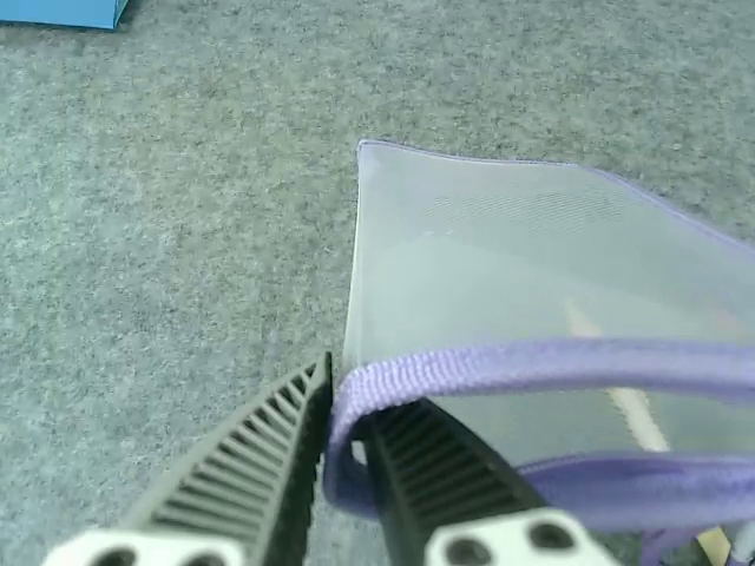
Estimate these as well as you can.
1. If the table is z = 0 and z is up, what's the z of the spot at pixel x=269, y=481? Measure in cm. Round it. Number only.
17
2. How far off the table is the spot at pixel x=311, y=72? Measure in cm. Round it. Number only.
0
